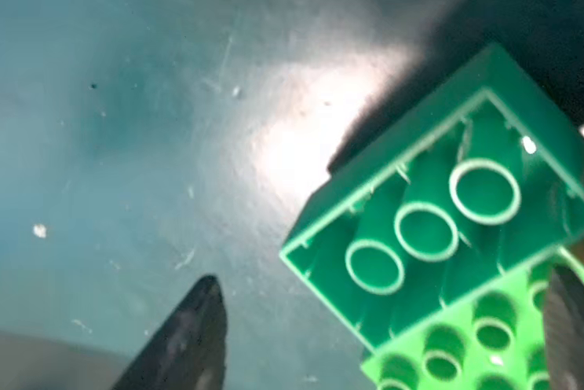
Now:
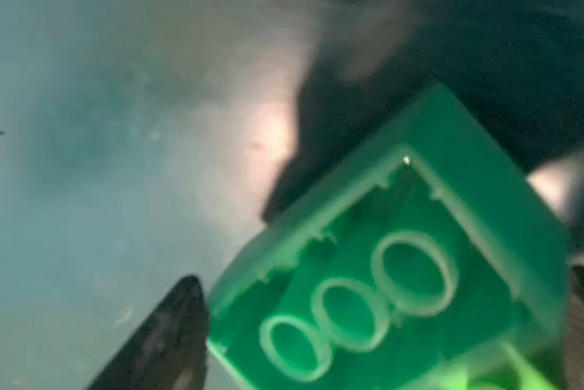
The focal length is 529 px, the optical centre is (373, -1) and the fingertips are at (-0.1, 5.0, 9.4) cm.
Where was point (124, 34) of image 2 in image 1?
[221, 3]
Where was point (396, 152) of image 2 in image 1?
[478, 93]
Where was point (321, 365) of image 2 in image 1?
[399, 277]
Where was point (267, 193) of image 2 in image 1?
[338, 142]
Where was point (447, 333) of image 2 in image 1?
[505, 246]
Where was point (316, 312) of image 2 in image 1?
[397, 233]
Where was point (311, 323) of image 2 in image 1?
[391, 243]
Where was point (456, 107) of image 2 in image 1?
[510, 60]
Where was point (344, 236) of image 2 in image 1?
[414, 171]
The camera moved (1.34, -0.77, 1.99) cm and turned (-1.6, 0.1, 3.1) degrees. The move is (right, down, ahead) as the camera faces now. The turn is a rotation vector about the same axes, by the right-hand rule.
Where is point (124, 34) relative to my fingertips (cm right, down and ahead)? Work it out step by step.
In image 1: (221, 3)
Lens distortion: small
With the camera's turn undone = (221, 3) rotated by (1.6, -0.1, -3.1) degrees = (220, -4)
Shift in x = 220 - 124 = 96 px
Pixels from centre = 220 - 373 = -153 px
Depth = (focal length * move right - pixels from centre * move ahead) / shift = (529 * 1.34 - (-153) * 1.99) / 96 = (708.86 - (-304.47)) / 96 = 1013.33 / 96 = 10.6 cm
Right of the camera = (x - centre x) * depth / focal length = (124 - 373) * 10.6 / 529 = -5.0 cm
Down from the camera = (y - centre y) * depth / focal length = (34 - (-1)) * 10.6 / 529 = 0.7 cm
From the fingertips = (right, down, depth) - fingertips = (-5.0, 0.7, 10.6) - (-0.1, 5.0, 9.4) = (-4.9, -4.3, 1.2) cm
If I closed now, would that point be between the fingertips? no
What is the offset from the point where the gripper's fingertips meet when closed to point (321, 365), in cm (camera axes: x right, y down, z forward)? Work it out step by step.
In image 1: (399, 277)
Lens distortion: small
With the camera's turn undone = (399, 277) rotated by (1.6, -0.1, -3.1) degrees = (412, 257)
Shift in y = 257 - 365 = -108 px
Pixels from centre = 257 - (-1) = 258 px
Depth = (focal length * move down - pixels from centre * move ahead) / shift = (529 * (-0.77) - 258 * 1.99) / (-108) = (-407.33 - 513.42) / (-108) = -920.75 / (-108) = 8.5 cm
Right of the camera ~ -0.9 cm
Down from the camera ~ 5.5 cm
From the fingertips = (right, down, depth) - fingertips = (-0.9, 5.5, 8.5) - (-0.1, 5.0, 9.4) = (-0.8, 0.5, -0.9) cm
If I closed now, would that point be between the fingertips? yes
